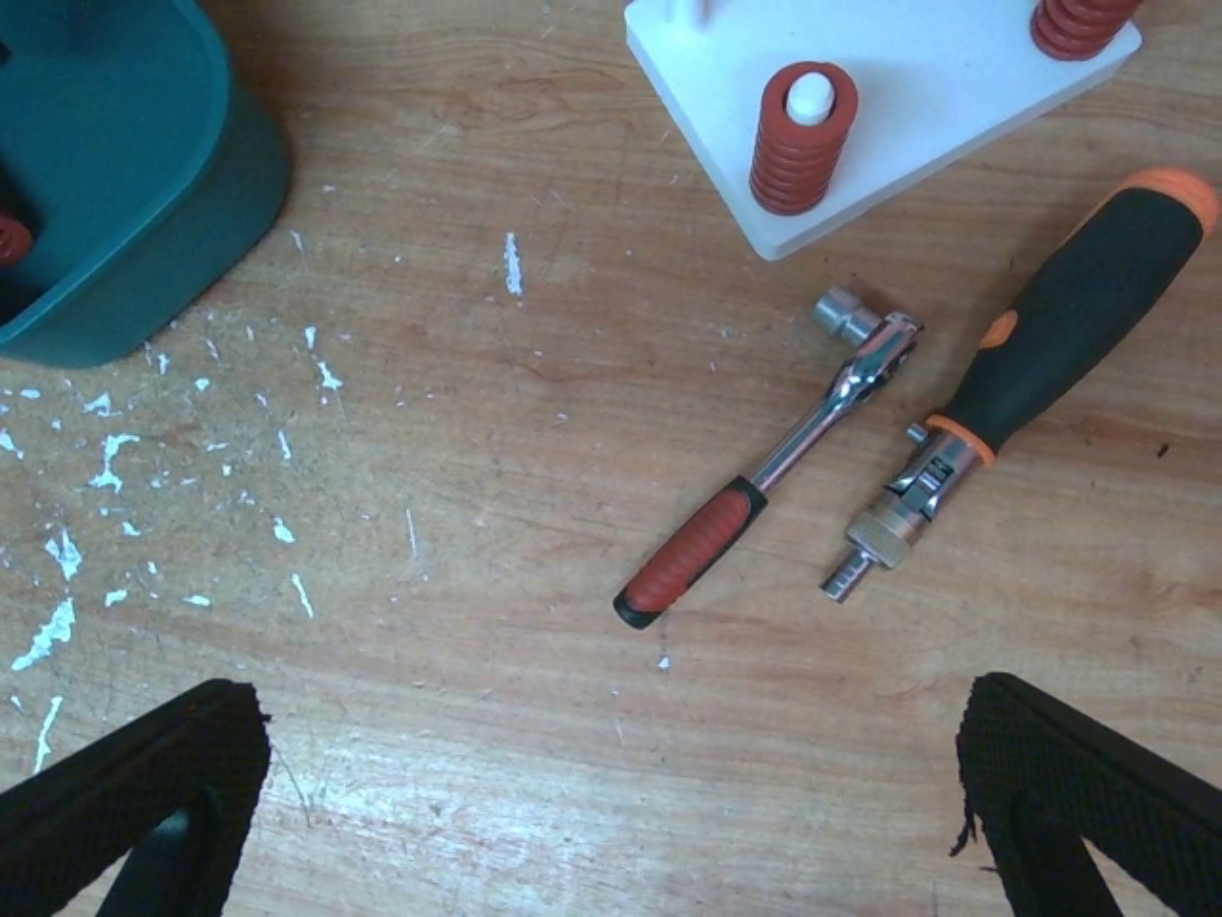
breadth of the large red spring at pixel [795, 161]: 2.7cm.
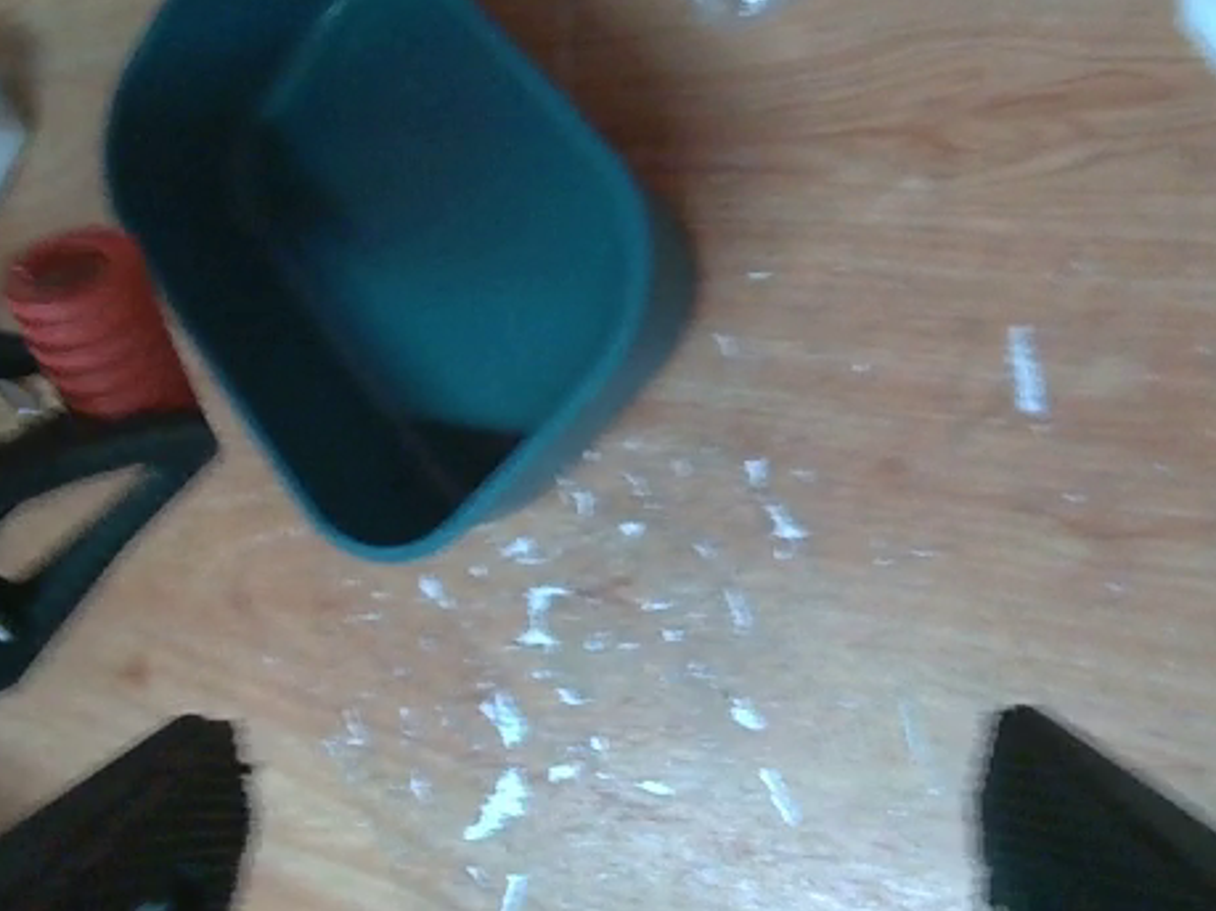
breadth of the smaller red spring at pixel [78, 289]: 2.7cm.
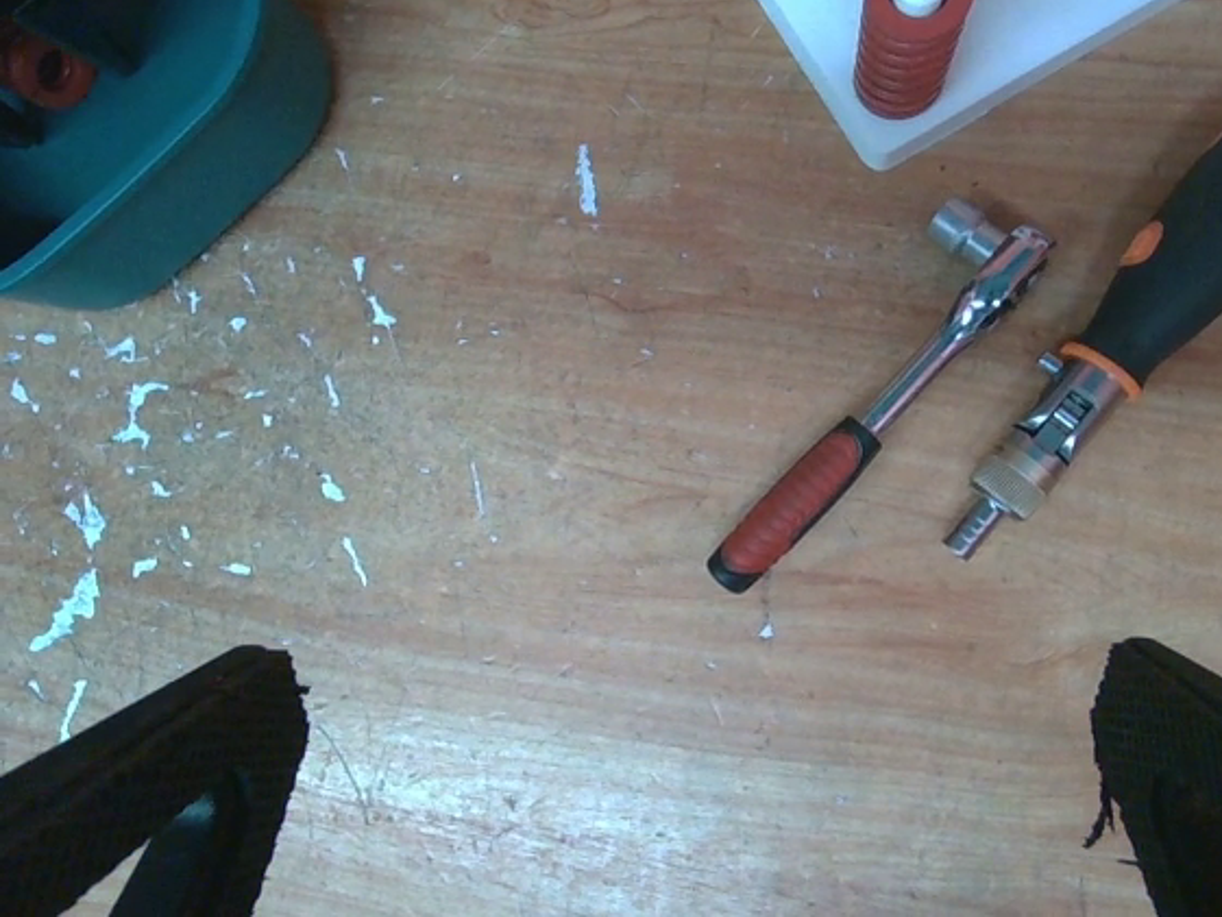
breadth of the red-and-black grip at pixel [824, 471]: 1.7cm.
